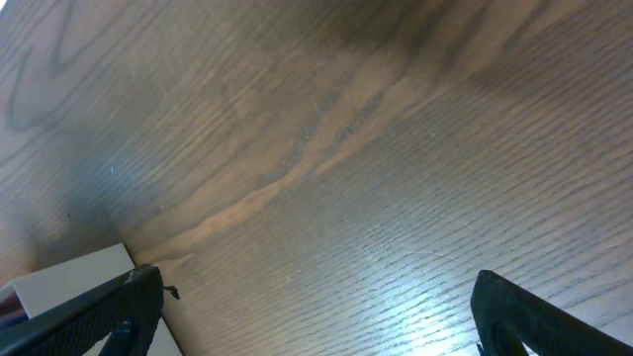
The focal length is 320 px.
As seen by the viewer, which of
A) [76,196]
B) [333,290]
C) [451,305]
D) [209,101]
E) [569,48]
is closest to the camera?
[569,48]

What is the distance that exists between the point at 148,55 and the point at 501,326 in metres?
0.318

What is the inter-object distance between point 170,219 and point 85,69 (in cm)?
17.6

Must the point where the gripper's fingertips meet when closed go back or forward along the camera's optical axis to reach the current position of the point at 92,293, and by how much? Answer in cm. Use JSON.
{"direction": "back", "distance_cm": 1.9}

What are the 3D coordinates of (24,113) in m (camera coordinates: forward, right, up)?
(0.362, -0.330, 0.072)

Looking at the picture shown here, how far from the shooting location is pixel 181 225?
292 millimetres

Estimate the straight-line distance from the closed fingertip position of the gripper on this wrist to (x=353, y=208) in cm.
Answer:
13.9

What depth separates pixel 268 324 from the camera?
0.881ft

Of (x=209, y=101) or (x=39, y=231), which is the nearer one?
(x=209, y=101)

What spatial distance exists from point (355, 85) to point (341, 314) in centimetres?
16.9

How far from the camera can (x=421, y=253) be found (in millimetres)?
215

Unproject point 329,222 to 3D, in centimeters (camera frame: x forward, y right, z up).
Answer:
(23.7, 1.2, -3.4)

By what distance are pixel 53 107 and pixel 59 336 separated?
379mm

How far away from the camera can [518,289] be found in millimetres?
77

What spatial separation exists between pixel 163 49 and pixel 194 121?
0.069 meters

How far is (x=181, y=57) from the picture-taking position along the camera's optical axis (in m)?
0.272

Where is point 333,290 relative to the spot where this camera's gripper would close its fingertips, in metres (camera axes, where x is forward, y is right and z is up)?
(0.148, 0.016, -0.051)

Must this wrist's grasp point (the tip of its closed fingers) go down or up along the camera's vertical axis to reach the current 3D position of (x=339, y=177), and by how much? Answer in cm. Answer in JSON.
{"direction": "up", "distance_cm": 3.4}

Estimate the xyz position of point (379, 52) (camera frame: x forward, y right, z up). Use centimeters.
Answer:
(21.1, 4.3, 8.2)

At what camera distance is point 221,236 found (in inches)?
10.89

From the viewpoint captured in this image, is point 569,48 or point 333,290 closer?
point 569,48

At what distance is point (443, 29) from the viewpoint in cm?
19.5

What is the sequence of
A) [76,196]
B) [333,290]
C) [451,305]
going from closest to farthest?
[451,305], [333,290], [76,196]

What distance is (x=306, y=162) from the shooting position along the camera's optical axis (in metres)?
0.239

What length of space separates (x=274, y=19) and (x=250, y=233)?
168 millimetres

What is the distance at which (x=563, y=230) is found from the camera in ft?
0.604

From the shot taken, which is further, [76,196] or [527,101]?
[76,196]
